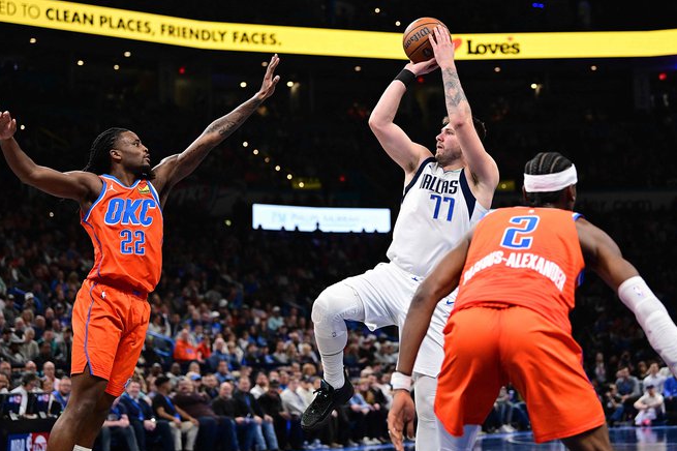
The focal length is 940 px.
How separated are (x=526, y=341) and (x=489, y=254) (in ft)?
1.54

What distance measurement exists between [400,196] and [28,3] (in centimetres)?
1320

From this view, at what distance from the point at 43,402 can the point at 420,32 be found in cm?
806

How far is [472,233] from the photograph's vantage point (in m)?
4.41

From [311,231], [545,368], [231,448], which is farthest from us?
[311,231]

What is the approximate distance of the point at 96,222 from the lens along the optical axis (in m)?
6.33

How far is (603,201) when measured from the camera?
29.6 m

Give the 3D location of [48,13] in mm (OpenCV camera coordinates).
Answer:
(-7071, -5146, 22936)

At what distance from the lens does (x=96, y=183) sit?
638cm

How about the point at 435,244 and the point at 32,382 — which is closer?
the point at 435,244

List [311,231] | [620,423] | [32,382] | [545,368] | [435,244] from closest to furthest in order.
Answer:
[545,368]
[435,244]
[32,382]
[620,423]
[311,231]

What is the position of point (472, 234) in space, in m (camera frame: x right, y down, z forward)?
(0.63, 0.04, 4.41)

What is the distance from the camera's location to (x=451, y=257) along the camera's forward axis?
443 centimetres

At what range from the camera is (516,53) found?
28537 millimetres

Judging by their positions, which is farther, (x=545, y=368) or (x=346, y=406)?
(x=346, y=406)

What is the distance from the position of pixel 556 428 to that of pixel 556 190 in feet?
3.76

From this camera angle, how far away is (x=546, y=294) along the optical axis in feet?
13.4

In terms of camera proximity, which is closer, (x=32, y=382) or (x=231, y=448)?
(x=32, y=382)

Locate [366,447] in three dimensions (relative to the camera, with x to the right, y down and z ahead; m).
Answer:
(0.47, 3.75, 15.95)

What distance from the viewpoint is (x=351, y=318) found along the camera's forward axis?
641cm

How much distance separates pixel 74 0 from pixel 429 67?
63.6 feet

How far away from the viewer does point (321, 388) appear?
21.9ft

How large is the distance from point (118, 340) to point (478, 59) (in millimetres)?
23633
